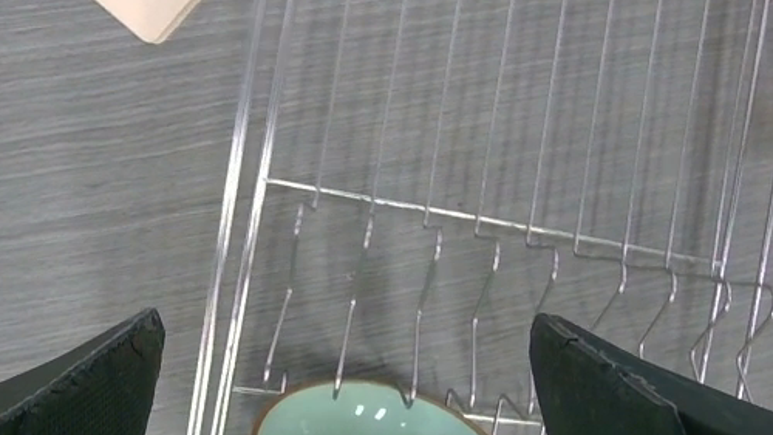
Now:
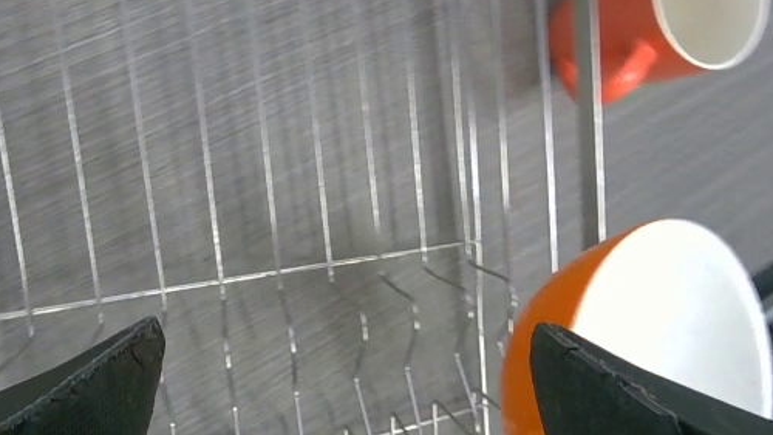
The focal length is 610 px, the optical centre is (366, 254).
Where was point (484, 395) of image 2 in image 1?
hidden
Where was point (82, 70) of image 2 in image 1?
[408, 15]
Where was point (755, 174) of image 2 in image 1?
out of view
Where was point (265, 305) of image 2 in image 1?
[502, 263]
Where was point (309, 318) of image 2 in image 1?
[538, 289]
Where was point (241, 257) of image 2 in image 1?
[491, 213]
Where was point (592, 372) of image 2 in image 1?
on the gripper
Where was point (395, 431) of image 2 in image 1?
out of view
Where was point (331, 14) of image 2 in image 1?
[627, 20]
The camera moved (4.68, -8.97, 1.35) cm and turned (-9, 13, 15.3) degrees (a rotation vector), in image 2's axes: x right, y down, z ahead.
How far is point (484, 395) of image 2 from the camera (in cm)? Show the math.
In image 1: hidden, so can't triangulate
Estimated depth ≈ 40.1 cm
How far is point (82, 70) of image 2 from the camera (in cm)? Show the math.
In image 1: (408, 15)
Lens distortion: small
Without the rotation = (408, 15) rotated by (9, -13, -15.3) degrees = (182, -94)
Shift in y = -94 - 70 = -164 px
Pixels from centre = -94 - 254 = -348 px
Depth = (focal length * move down - pixels from centre * move ahead) / shift = (610 * (-8.97) - (-348) * 1.35) / (-164) = (-5471.7 - (-469.8)) / (-164) = -5001.9 / (-164) = 30.5 cm
